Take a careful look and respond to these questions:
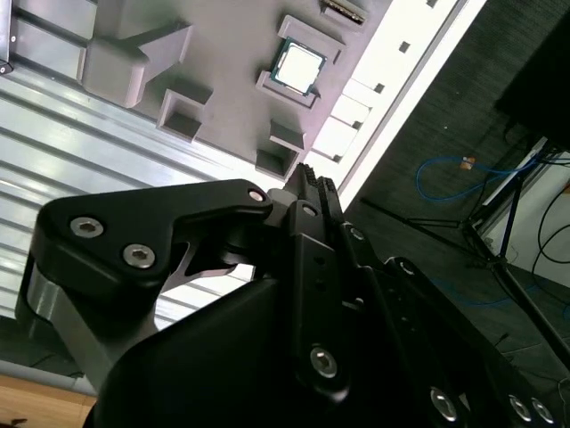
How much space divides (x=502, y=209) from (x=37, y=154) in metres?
1.363

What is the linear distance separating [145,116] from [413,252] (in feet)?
4.543

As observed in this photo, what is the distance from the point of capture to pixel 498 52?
1.090m

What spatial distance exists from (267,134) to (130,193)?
10.55 inches

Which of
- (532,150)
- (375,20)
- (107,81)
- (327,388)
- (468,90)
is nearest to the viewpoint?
(327,388)

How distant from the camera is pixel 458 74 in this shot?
112.9 cm

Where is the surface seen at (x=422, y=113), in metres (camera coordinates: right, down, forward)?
(0.474, -0.338, 1.202)

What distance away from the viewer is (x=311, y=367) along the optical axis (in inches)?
2.49

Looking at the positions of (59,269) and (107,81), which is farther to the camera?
(107,81)

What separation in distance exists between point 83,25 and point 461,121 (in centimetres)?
121.5

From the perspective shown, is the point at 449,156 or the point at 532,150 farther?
the point at 449,156

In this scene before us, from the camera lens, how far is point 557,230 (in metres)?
1.314

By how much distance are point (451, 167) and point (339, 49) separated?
3.825ft

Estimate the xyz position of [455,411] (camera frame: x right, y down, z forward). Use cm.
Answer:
(3.2, 3.7, 6.5)

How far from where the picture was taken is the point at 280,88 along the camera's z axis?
317 millimetres

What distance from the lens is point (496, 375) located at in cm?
8.7

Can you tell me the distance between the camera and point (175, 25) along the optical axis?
28.5cm

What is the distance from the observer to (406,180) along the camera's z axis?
1341 millimetres

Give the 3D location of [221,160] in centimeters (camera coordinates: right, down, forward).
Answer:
(-6.6, -5.5, 37.1)

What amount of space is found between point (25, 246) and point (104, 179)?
0.510 ft

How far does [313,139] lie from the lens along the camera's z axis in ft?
1.154

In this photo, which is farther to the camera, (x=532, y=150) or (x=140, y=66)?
(x=532, y=150)

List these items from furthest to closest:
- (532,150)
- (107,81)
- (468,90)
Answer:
(468,90)
(532,150)
(107,81)
